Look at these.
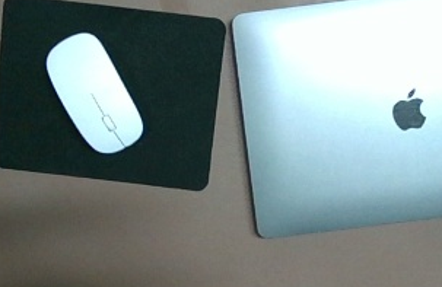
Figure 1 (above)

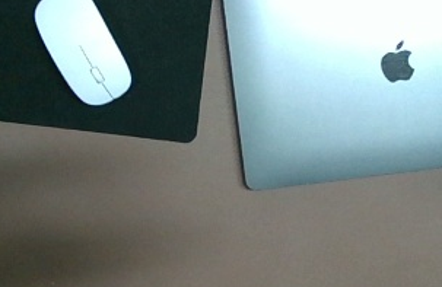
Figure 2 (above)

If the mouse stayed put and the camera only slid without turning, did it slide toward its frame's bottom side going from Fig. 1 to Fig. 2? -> yes
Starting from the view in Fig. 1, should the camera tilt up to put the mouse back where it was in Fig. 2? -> no
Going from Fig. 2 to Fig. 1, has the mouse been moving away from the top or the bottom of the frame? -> the top
